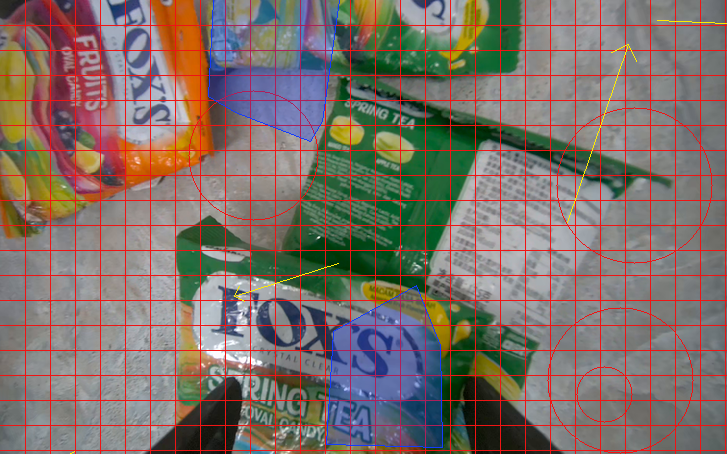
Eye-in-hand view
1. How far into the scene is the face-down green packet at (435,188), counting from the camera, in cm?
10.9 cm
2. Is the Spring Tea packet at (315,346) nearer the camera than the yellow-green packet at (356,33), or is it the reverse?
the Spring Tea packet
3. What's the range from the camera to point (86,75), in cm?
14.5 cm
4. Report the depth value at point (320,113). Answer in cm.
15.3 cm
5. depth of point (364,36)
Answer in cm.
13.1 cm
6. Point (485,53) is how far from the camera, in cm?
12.8 cm
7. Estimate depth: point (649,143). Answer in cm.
12.8 cm
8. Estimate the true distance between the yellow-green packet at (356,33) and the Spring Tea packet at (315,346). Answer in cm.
13.5 cm
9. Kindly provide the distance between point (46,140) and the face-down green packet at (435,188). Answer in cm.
20.9 cm
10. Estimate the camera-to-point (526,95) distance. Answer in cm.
13.8 cm
